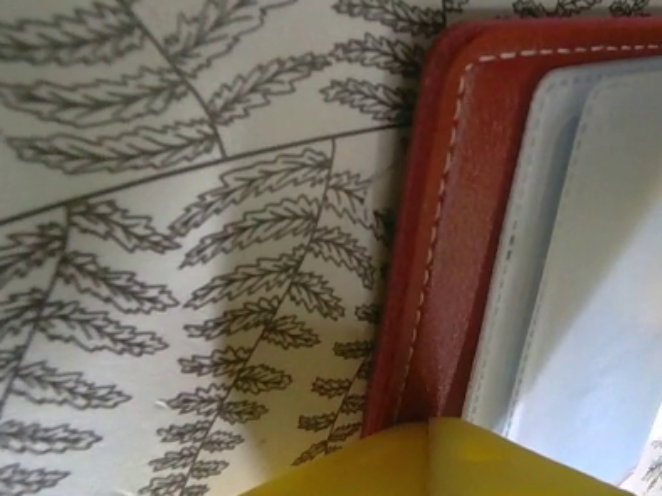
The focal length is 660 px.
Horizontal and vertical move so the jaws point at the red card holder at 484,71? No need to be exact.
Right by 1 centimetre / up by 6 centimetres
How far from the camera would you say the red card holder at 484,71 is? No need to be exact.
7 centimetres
